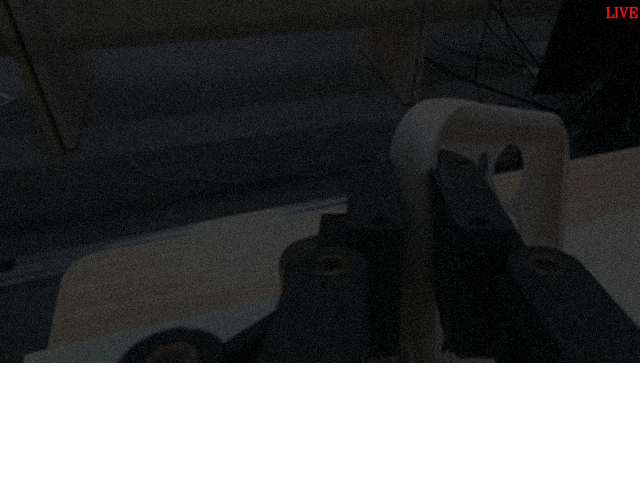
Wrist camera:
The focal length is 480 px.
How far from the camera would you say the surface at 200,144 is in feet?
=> The distance from the camera to the surface at 200,144 is 5.5 feet.
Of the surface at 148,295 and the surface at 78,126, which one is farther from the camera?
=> For the surface at 78,126 versus the surface at 148,295, the deeper object is the surface at 78,126.
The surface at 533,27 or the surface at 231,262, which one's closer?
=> Comparing the surface at 231,262 and the surface at 533,27, the smaller distance from the camera belongs to the surface at 231,262.
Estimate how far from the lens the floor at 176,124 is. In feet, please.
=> The depth of the floor at 176,124 is 5.8 feet.
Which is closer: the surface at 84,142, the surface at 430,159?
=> For the surface at 84,142 versus the surface at 430,159, closer to the camera is the surface at 430,159.
